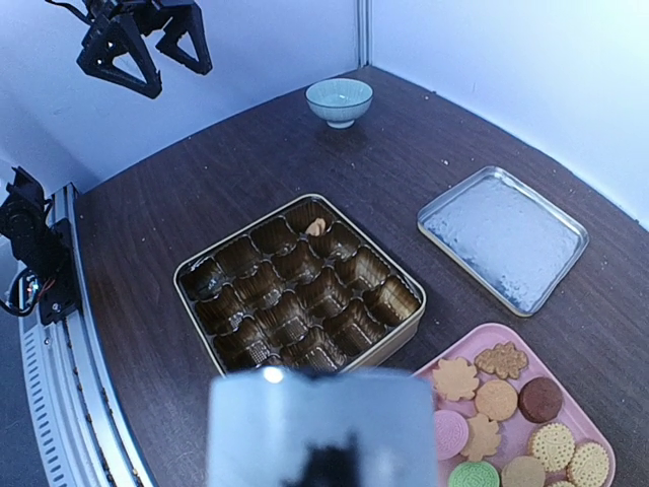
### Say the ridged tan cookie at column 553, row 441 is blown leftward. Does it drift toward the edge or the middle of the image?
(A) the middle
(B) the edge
(A)

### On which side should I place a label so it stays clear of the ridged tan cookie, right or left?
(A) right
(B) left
(B)

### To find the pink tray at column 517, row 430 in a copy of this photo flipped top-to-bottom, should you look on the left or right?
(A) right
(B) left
(A)

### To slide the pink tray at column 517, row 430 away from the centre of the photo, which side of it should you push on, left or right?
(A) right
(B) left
(B)

